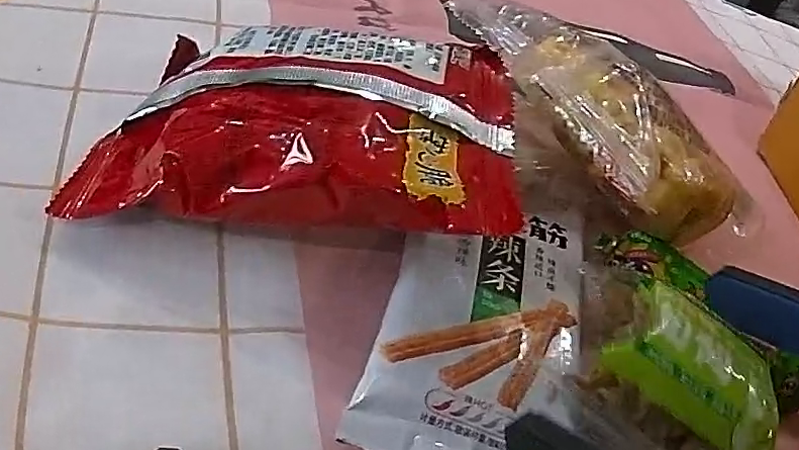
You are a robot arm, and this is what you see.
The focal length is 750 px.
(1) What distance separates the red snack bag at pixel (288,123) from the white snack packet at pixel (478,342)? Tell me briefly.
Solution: ~7.6 cm
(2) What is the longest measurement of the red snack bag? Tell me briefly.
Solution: I'd guess 11.1 cm.
